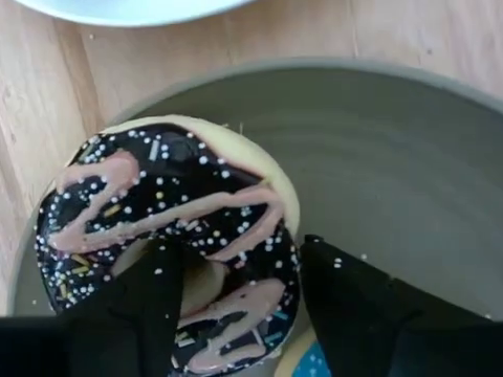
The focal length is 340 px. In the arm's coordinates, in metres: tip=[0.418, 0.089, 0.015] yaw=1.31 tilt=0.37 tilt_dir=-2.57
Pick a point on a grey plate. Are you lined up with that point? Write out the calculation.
Grey plate: pixel (417, 157)
Where the gripper would land: (240, 247)
Offset right in the image ≈ 0.051 m
Offset up in the image ≈ 0.029 m
Image right, in the arm's axes = (cos(yaw), sin(yaw)) = (cos(1.31), sin(1.31)) = (0.258, 0.966)
Image up, in the arm's axes = (-sin(yaw), cos(yaw)) = (-0.966, 0.258)
Move = offset right × image right + offset up × image up = 0.051 × (0.258, 0.966) + 0.029 × (-0.966, 0.258) = (-0.015, 0.057) m
Goal = tip + move = (0.418, 0.089) + (-0.015, 0.057) = (0.403, 0.146) m
Distance to move = √((-0.015)² + 0.057²) = 0.059 m
Lined up (within 0.02 m)? 0.059 ≥ 0.02, so no
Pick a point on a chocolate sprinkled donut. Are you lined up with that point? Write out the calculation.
Chocolate sprinkled donut: pixel (176, 236)
Where the gripper would land: (240, 247)
Offset right in the image ≈ -0.012 m
Offset up in the image ≈ 0.009 m
Image right, in the arm's axes = (cos(yaw), sin(yaw)) = (cos(1.31), sin(1.31)) = (0.258, 0.966)
Image up, in the arm's axes = (-sin(yaw), cos(yaw)) = (-0.966, 0.258)
Move = offset right × image right + offset up × image up = -0.012 × (0.258, 0.966) + 0.009 × (-0.966, 0.258) = (-0.012, -0.009) m
Goal = tip + move = (0.418, 0.089) + (-0.012, -0.009) = (0.406, 0.080) m
Distance to move = √((-0.012)² + (-0.009)²) = 0.015 m
Lined up (within 0.02 m)? 0.015 < 0.02, so yes
